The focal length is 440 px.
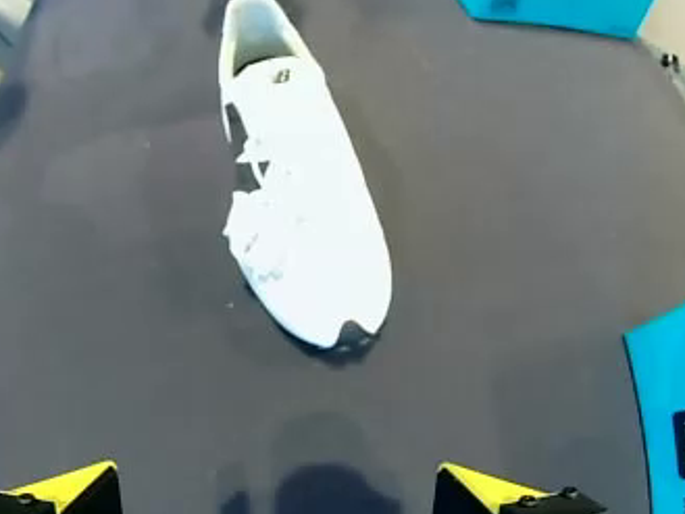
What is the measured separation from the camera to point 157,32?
0.468m

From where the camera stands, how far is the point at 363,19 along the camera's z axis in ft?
1.564

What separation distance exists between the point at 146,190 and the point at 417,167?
0.245 metres

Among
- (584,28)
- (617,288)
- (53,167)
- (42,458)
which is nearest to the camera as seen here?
(42,458)

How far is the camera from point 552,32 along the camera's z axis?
50.1 centimetres

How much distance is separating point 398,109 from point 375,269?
206mm

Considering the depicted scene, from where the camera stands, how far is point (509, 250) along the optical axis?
0.358 m

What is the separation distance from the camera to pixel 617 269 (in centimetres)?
35.9

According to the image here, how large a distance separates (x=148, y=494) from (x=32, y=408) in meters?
0.130

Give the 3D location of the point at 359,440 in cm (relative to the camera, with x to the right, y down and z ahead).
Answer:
(1.4, 12.9, 29.2)

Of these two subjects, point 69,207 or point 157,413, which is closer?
point 157,413

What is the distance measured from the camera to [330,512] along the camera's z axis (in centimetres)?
27.0

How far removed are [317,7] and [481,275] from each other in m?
0.380

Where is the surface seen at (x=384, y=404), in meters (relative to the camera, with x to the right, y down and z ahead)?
(0.032, 0.105, 0.303)

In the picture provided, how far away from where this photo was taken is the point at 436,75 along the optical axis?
0.440m

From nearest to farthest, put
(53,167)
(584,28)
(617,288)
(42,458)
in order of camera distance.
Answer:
1. (42,458)
2. (617,288)
3. (53,167)
4. (584,28)

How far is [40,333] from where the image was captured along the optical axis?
0.311 m

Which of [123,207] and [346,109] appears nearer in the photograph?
[123,207]

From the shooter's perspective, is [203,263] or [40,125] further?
[40,125]

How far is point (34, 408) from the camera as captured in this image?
283 millimetres

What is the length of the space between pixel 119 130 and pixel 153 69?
93 mm

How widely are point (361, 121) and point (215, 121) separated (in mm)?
140

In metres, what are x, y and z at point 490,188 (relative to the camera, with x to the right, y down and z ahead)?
(0.136, -0.065, 0.383)
